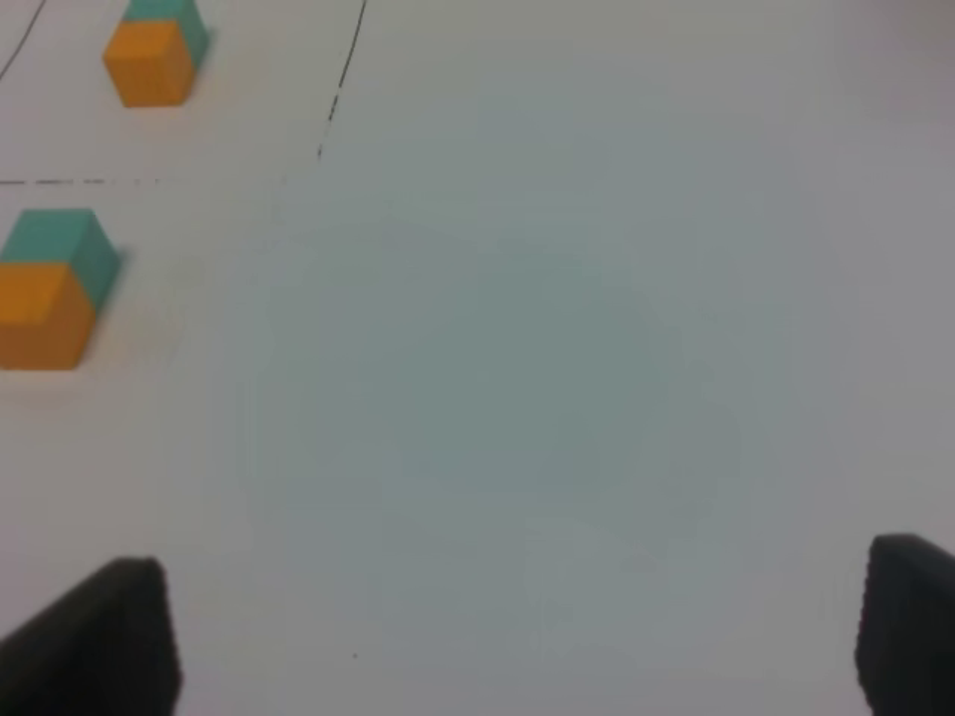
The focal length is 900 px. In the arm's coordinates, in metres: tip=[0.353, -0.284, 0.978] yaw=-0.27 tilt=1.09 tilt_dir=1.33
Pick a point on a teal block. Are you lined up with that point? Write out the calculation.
Teal block: pixel (48, 234)
Spot straight below the gripper: below the image
Gap right in the image ≈ -0.240 m
Gap up in the image ≈ 0.310 m
Image right, in the arm's axes = (cos(yaw), sin(yaw)) = (cos(-0.27), sin(-0.27)) = (0.964, -0.267)
Image up, in the arm's axes = (-sin(yaw), cos(yaw)) = (0.267, 0.964)
Move = gap right × image right + gap up × image up = -0.240 × (0.964, -0.267) + 0.310 × (0.267, 0.964) = (-0.149, 0.363) m
Goal = tip + move = (0.353, -0.284) + (-0.149, 0.363) = (0.204, 0.079) m
Length of the move = √((-0.149)² + 0.363²) = 0.392 m
Lined up (within 0.02 m)? 0.392 ≥ 0.02, so no
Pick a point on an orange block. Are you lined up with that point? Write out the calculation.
Orange block: pixel (48, 316)
Spot straight below the gripper: below the image
Gap right in the image ≈ -0.229 m
Gap up in the image ≈ 0.259 m
Image right, in the arm's axes = (cos(yaw), sin(yaw)) = (cos(-0.27), sin(-0.27)) = (0.964, -0.267)
Image up, in the arm's axes = (-sin(yaw), cos(yaw)) = (0.267, 0.964)
Move = gap right × image right + gap up × image up = -0.229 × (0.964, -0.267) + 0.259 × (0.267, 0.964) = (-0.152, 0.311) m
Goal = tip + move = (0.353, -0.284) + (-0.152, 0.311) = (0.201, 0.027) m
Length of the move = √((-0.152)² + 0.311²) = 0.346 m
Lined up (within 0.02 m)? 0.346 ≥ 0.02, so no
